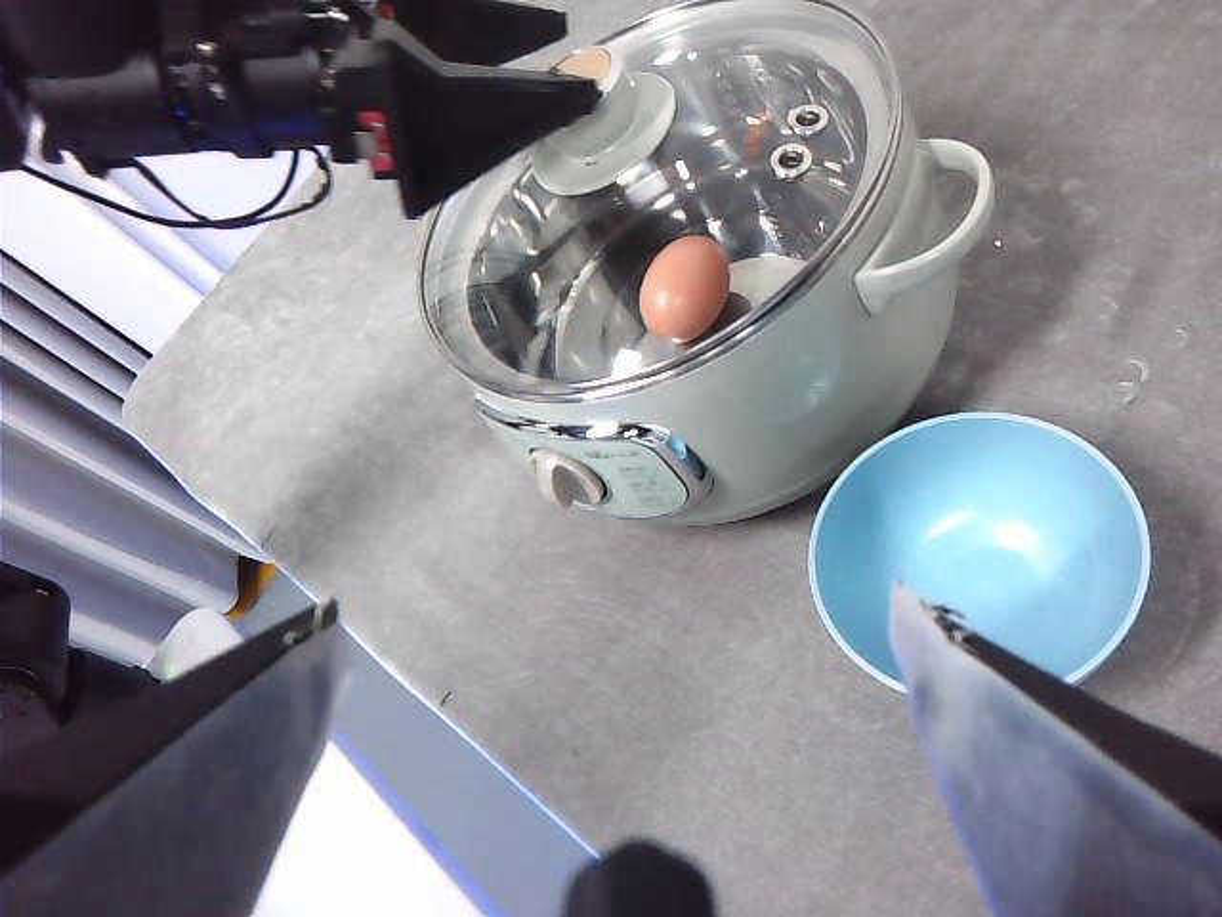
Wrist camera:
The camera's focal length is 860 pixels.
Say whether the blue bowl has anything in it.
The blue bowl is empty.
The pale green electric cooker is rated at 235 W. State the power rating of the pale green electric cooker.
The cooker's power rating is 235 W.
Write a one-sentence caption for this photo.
A robot gripper reaches for the lid knob of a pale green electric cooker with an egg in it, next to a blue bowl.
Determine the physical width of the brown egg located at (686, 287). Use millimetres. A rough figure will do.
43 mm
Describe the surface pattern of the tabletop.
Mottled grey, like concrete or stone
